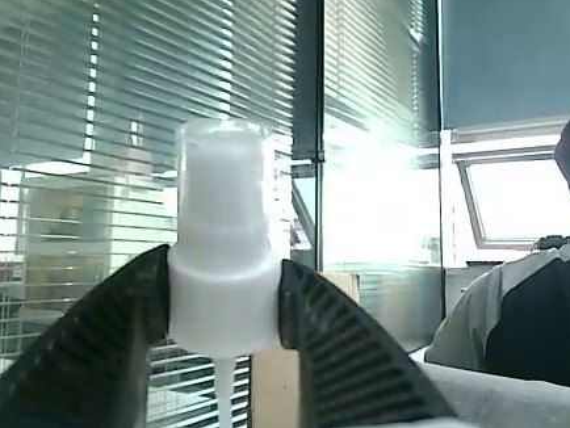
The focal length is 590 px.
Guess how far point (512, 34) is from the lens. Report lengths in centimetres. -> 188.5 centimetres
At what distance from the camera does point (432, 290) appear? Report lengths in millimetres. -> 1826 millimetres
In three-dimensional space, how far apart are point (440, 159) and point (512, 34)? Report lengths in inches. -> 17.7 inches
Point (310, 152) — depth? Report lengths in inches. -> 54.3 inches
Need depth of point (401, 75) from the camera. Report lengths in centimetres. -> 177.1 centimetres
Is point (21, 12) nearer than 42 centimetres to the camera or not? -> No
